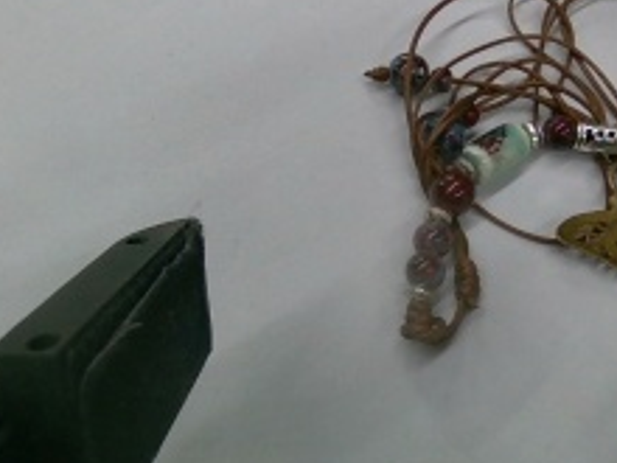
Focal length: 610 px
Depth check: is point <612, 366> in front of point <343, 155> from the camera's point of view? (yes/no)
Yes.

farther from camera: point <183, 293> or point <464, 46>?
point <464, 46>

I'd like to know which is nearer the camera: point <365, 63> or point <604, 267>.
point <604, 267>

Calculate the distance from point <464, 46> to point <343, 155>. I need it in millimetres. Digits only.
46

